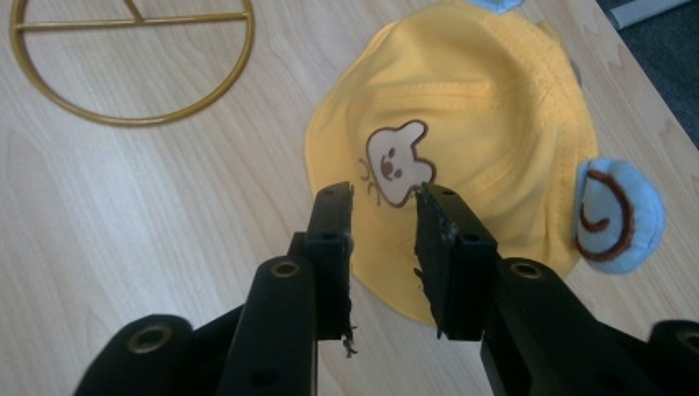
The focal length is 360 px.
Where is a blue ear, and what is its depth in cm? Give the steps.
Location: (620, 212)
Edges: (619, 160), (619, 273)
Size in pixels = 273 - 160 = 113 px
True size: about 4.2 cm
Distance from the camera = focal length * true size / size in pixels = 360 * 4.2 / 113 = 13.4 cm
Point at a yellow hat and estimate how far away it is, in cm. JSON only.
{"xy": [452, 111], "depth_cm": 16.8}
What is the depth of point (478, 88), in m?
0.163
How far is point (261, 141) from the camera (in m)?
0.254
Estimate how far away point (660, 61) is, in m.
1.154
